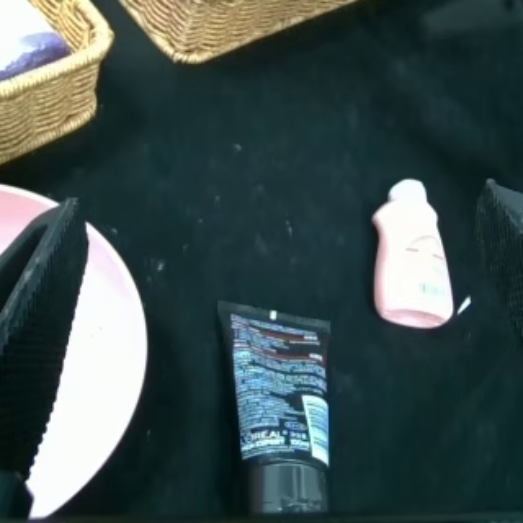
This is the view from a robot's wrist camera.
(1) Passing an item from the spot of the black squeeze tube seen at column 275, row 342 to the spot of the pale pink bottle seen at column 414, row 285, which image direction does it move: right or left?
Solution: right
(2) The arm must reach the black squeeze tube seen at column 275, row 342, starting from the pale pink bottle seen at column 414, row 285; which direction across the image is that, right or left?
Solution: left
